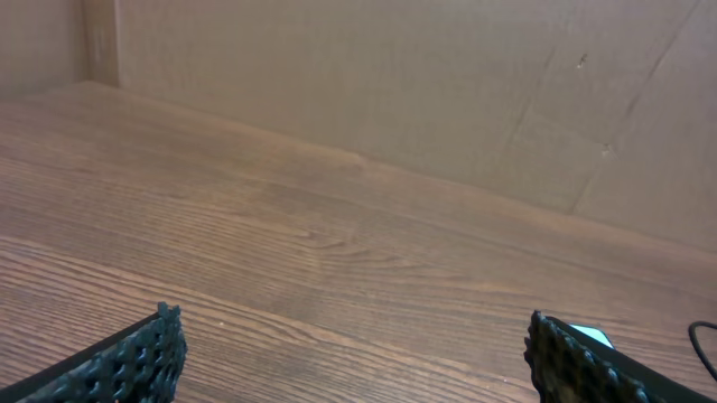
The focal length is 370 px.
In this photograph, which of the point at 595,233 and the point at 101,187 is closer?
the point at 101,187

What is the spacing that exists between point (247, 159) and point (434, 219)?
275 millimetres

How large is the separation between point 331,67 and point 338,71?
0.044 feet

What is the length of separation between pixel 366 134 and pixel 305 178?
0.159 metres

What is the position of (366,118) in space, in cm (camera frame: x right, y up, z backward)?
(1.2, 13.9, -60.2)

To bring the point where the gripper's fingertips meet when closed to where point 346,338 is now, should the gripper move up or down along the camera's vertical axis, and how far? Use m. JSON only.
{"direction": "down", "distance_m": 0.077}

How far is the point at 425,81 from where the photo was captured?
22.20 inches

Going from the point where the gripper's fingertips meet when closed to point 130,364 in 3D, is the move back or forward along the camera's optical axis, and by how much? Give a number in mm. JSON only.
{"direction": "back", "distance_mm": 21}

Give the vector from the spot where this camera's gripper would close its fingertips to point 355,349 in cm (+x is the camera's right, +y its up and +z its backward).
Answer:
(-0.2, -8.4, -19.4)

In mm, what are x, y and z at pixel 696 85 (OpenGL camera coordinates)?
(483, 168, -518)

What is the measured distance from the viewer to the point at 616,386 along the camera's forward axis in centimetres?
6.5

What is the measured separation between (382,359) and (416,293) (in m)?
0.089

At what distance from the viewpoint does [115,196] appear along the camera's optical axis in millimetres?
382

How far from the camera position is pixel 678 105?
0.532m

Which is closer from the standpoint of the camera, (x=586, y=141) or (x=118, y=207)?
(x=118, y=207)

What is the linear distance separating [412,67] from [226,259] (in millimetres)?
396

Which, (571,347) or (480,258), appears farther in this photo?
(480,258)

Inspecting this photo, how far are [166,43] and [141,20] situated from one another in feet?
0.159

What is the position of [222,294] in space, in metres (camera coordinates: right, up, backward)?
(-0.115, -0.078, -0.305)

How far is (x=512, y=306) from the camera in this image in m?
0.377

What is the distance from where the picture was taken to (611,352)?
2.81 inches

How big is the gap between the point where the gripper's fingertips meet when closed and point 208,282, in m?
0.255

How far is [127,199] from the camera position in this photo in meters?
0.381

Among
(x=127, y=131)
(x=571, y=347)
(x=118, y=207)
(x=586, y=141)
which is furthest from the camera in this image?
(x=586, y=141)

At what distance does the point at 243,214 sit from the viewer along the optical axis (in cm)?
40.6

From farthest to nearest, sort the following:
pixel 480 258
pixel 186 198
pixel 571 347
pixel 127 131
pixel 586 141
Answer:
pixel 586 141 > pixel 127 131 > pixel 480 258 > pixel 186 198 > pixel 571 347

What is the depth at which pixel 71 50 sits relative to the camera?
0.603 m
